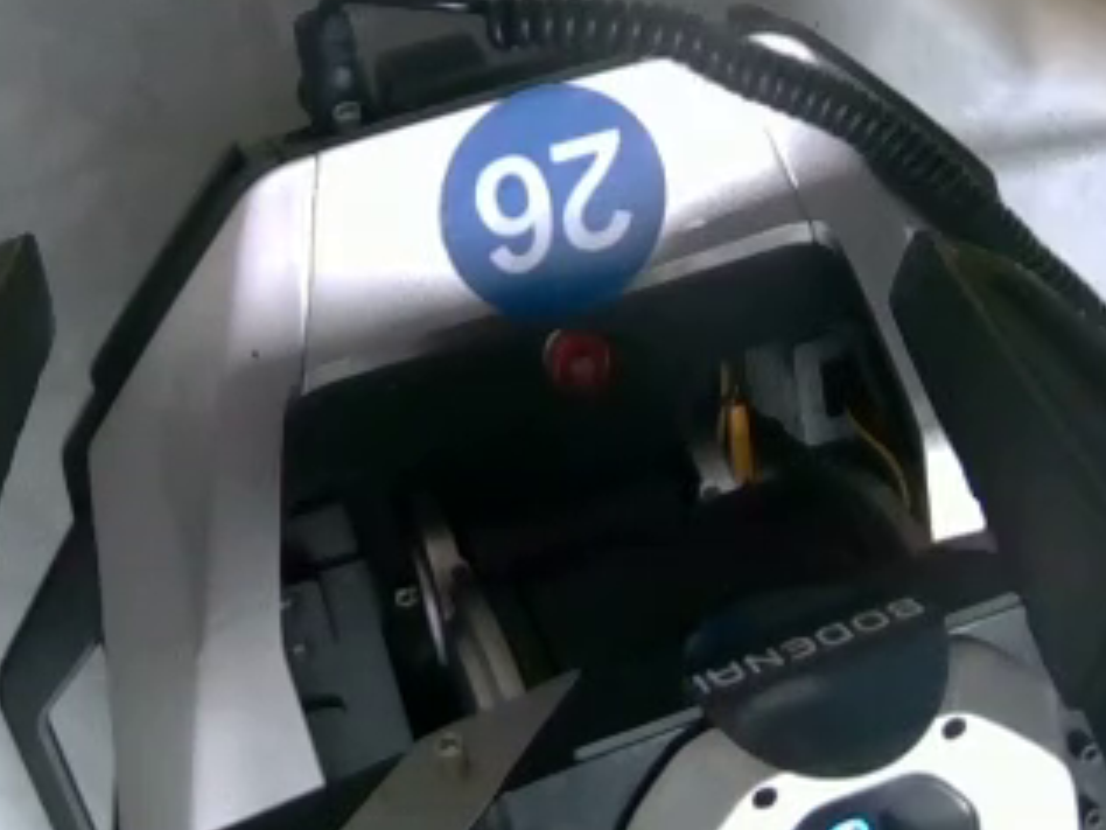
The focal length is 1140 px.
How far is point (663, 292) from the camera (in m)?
0.512
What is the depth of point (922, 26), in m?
0.756
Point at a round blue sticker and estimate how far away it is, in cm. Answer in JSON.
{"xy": [551, 197], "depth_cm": 48.3}
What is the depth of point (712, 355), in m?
0.532
